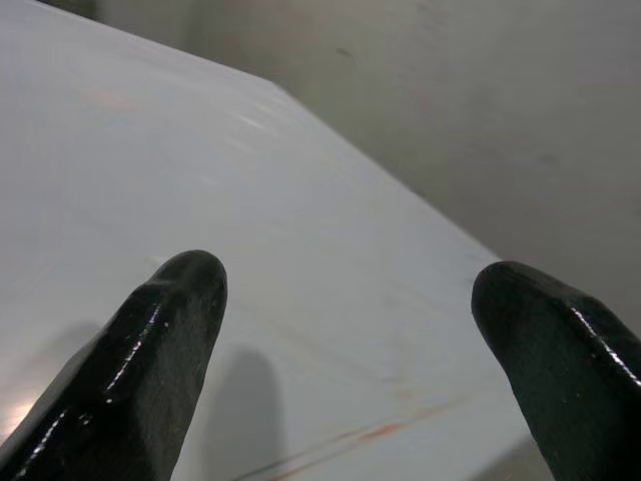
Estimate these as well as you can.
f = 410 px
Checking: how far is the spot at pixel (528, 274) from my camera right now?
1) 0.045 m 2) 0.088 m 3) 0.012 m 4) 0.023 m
2
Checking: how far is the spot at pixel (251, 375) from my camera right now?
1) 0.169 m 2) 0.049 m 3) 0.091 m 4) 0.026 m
1
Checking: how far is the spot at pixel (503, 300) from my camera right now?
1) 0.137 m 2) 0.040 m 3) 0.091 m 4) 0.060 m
3
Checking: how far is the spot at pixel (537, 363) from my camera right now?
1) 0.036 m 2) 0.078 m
2
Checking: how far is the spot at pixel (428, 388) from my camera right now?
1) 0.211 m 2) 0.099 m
1
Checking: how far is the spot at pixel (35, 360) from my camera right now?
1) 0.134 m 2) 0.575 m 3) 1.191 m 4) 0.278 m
1
